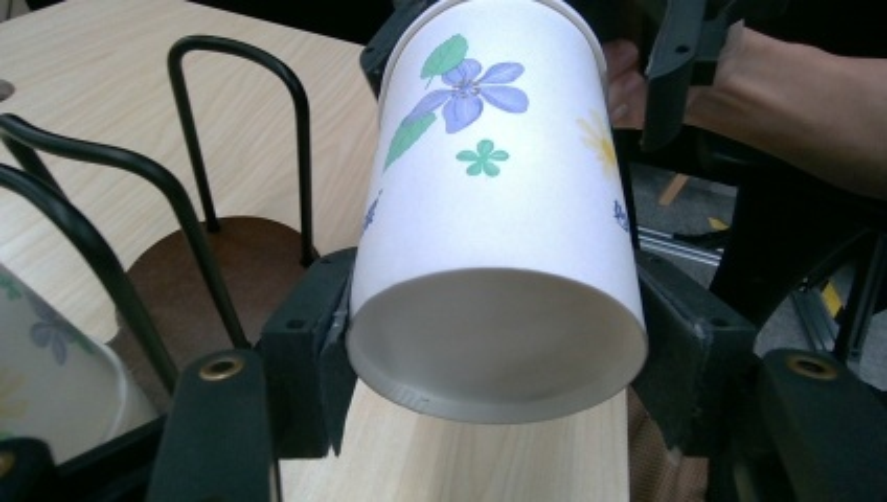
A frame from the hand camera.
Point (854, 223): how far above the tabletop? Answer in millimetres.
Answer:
Approximately 33 millimeters.
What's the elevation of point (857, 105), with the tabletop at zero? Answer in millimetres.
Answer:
Approximately 134 millimeters.
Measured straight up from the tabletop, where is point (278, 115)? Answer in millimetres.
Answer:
Approximately 0 millimeters.
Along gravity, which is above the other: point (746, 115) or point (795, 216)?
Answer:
Point (746, 115).
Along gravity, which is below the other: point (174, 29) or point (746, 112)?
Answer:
Point (174, 29).
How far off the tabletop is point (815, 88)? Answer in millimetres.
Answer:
Approximately 138 millimeters.
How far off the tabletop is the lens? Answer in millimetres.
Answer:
Approximately 223 millimeters.
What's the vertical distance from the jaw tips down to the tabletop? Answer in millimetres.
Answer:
Approximately 137 millimeters.
